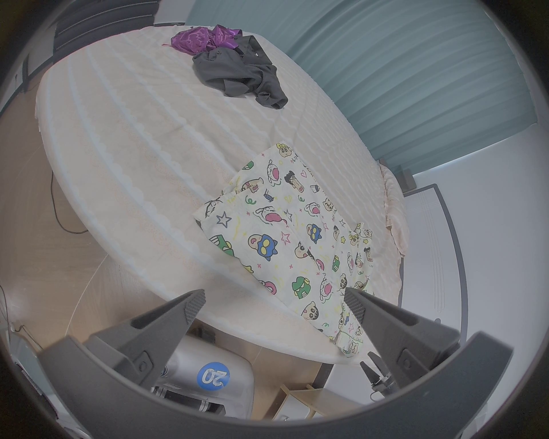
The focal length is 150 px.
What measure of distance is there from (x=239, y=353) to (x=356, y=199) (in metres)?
0.87

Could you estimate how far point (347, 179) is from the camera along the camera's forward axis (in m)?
0.58

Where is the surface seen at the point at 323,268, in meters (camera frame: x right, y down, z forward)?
(0.121, 0.119, 0.341)

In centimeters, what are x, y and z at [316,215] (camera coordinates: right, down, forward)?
(10.8, -0.9, 37.2)

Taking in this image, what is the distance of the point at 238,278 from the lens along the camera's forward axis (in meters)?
0.23

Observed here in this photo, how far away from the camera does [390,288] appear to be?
637 millimetres

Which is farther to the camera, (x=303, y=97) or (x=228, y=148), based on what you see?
(x=303, y=97)

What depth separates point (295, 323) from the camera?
0.27m

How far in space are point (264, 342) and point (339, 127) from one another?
103.4 centimetres

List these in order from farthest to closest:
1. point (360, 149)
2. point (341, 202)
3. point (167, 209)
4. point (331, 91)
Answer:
1. point (331, 91)
2. point (360, 149)
3. point (341, 202)
4. point (167, 209)

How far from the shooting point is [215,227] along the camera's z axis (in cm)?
21.9

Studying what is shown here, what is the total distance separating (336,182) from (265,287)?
1.455 feet

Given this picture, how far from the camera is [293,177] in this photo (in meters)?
0.36

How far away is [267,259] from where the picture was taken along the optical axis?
25.8 centimetres

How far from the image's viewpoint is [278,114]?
16.45 inches

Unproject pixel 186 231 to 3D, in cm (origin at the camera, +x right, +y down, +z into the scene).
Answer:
(-13.0, 1.8, 20.0)

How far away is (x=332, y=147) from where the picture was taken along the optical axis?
0.58 metres

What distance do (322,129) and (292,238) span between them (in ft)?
1.80

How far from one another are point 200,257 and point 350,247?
0.42 m

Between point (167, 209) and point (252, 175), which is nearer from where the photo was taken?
point (167, 209)

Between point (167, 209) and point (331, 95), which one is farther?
point (331, 95)

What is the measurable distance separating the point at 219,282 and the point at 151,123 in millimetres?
309

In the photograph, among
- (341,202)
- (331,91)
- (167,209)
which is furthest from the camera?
(331,91)
